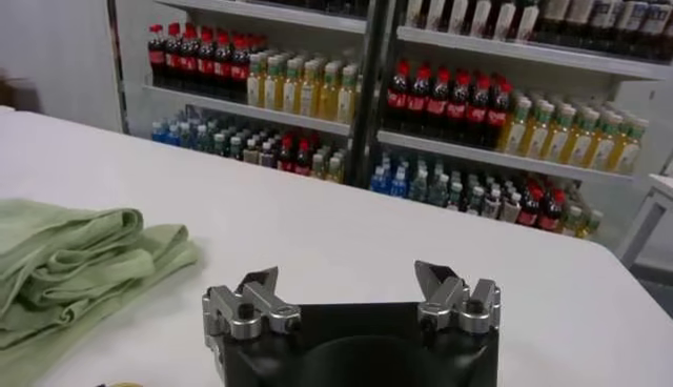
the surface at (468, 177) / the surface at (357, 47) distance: 0.7 m
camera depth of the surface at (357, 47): 1.5 m
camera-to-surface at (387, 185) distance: 1.4 m
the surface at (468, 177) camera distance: 1.4 m
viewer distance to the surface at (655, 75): 1.1 m
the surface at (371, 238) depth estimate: 0.5 m
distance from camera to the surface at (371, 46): 1.1 m
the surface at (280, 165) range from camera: 1.4 m
